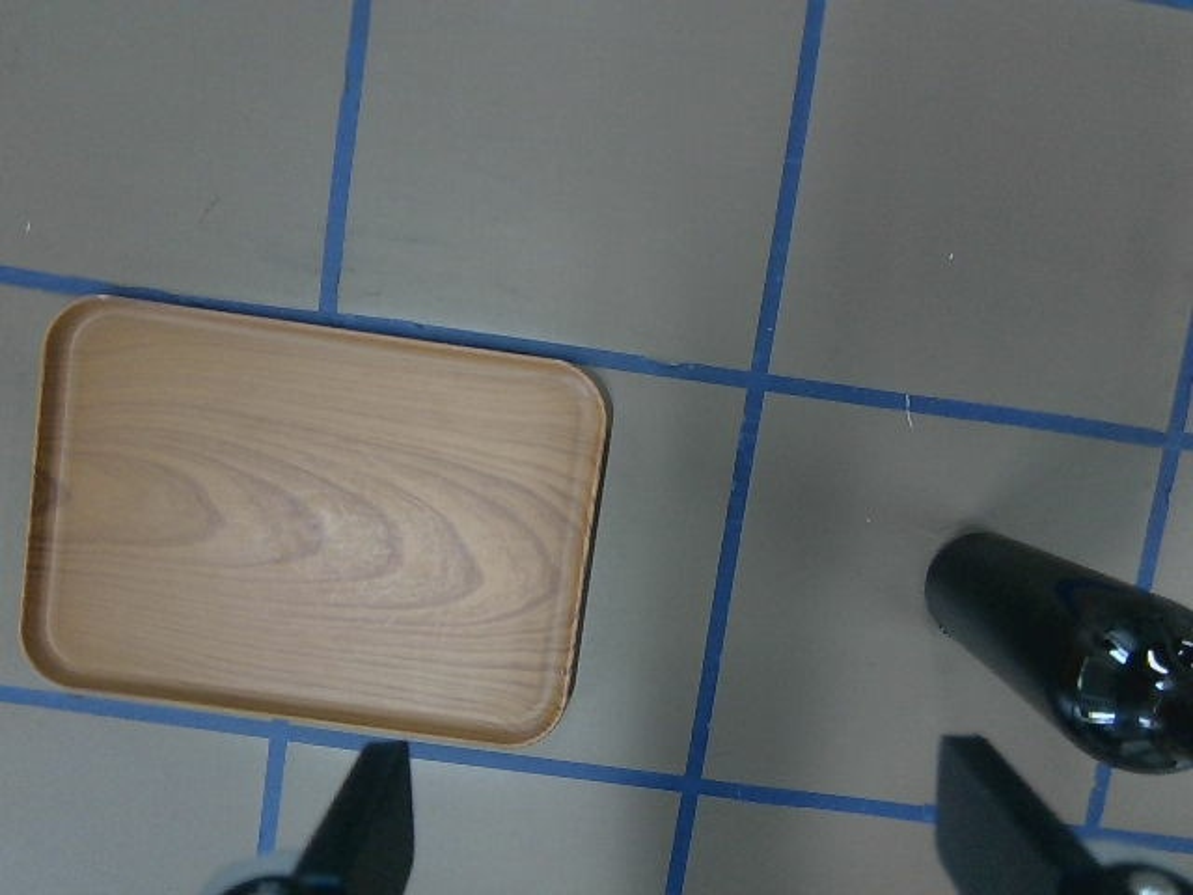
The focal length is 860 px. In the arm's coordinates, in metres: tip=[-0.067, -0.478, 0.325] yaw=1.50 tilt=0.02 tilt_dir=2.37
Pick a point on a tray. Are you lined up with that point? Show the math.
Tray: at (295, 521)
Spot straight below the gripper: (617, 496)
Error right in the picture ≈ -0.183 m
Error up in the picture ≈ -0.011 m
Picture right, in the arm's axes = (cos(yaw), sin(yaw)) = (cos(1.50), sin(1.50)) = (0.071, 0.997)
Picture up, in the arm's axes = (-sin(yaw), cos(yaw)) = (-0.997, 0.071)
Move = error right × picture right + error up × picture up = -0.183 × (0.071, 0.997) + (-0.011) × (-0.997, 0.071) = (-0.002, -0.183) m
Target = tip + move = (-0.067, -0.478) + (-0.002, -0.183) = (-0.069, -0.661) m
Distance to move = √((-0.002)² + (-0.183)²) = 0.183 m
Lined up (within 0.02 m)? 0.183 ≥ 0.02, so no
